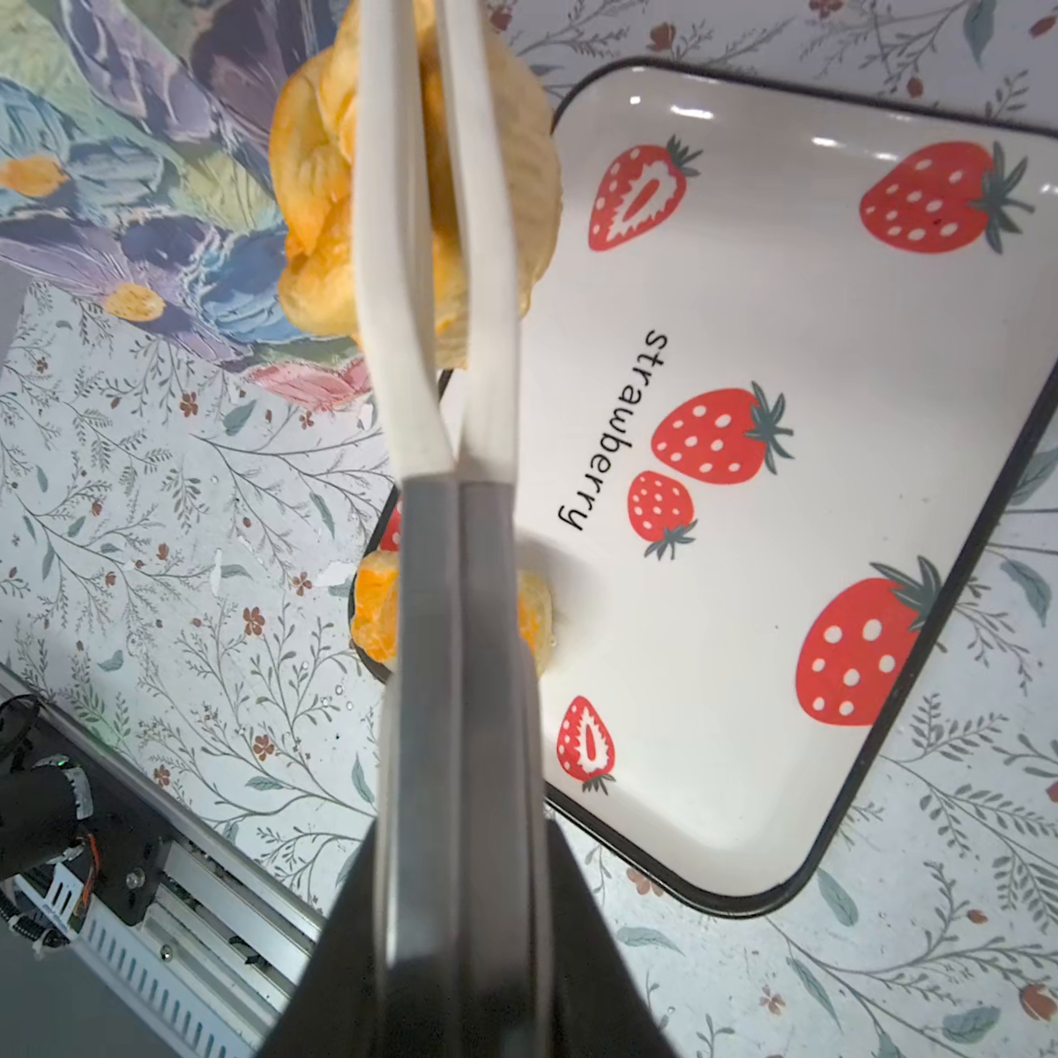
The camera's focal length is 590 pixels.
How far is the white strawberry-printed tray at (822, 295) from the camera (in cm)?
26.1
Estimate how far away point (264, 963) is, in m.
0.378
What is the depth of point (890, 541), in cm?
26.9
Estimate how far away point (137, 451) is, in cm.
46.1
